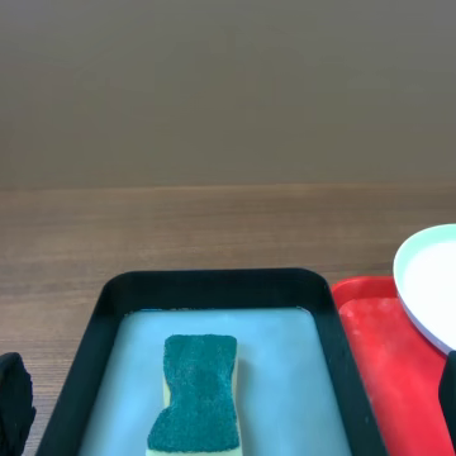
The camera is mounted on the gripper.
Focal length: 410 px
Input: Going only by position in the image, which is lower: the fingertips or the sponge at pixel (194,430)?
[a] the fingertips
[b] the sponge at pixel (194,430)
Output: [b]
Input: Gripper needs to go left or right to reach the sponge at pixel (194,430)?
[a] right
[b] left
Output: [b]
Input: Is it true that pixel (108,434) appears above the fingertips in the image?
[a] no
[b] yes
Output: [a]
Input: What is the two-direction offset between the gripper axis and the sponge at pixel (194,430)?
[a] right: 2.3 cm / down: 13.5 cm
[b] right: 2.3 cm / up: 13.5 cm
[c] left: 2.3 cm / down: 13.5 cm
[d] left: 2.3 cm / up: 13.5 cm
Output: [c]
